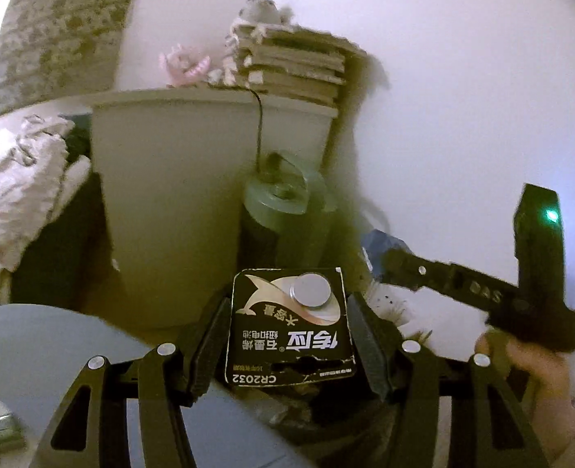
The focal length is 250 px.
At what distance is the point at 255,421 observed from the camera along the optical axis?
0.16 metres

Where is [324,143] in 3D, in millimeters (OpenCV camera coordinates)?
(97, -239, 632)

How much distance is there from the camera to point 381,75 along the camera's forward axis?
46.5cm

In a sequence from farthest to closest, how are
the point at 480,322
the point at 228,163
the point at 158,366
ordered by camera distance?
the point at 228,163 → the point at 480,322 → the point at 158,366

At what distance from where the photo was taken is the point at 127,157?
44.2 cm

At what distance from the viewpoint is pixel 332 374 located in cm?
10.1

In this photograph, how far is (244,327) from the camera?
114 mm

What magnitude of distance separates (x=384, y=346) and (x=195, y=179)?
1.770ft

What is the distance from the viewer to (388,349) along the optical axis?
0.07 metres

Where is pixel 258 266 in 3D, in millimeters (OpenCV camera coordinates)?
(-63, 69, 534)

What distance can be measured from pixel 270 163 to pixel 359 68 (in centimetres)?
34.3

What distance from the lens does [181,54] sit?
112.2 cm

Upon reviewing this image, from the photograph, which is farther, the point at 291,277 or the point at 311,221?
the point at 311,221

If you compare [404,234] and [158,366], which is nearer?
[158,366]

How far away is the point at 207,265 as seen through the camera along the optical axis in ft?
2.21

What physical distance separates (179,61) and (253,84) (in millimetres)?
1084

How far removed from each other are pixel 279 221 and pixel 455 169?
13.02 inches

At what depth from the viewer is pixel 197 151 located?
1.637 ft

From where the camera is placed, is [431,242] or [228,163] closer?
[431,242]

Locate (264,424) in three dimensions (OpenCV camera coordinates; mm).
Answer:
(-19, 152, 159)

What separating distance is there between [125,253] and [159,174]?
0.780 feet

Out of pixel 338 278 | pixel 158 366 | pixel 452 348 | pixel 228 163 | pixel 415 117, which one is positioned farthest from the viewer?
pixel 228 163

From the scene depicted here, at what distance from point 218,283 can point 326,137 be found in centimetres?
51.4
